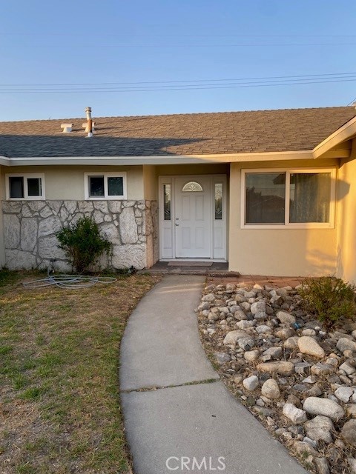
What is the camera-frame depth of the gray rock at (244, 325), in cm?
441.0
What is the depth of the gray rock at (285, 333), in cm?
410.2
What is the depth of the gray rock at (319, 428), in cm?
248.0
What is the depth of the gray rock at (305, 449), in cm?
230.1
